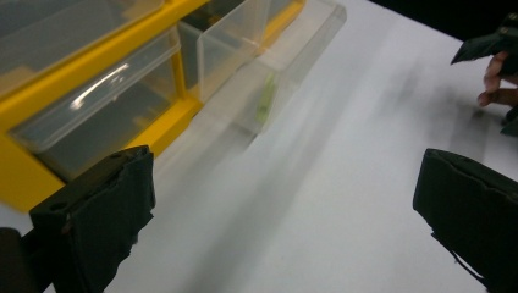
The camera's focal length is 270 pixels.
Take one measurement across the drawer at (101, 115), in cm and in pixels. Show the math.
Physical size ≈ 11.2 cm
Edge pixels: (37, 157), (172, 71)
Size in the image = √((172 - 37)² + (157 - 71)²) = 160 px
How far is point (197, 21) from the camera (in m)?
0.206
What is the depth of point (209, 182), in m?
0.241
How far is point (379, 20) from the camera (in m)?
0.427
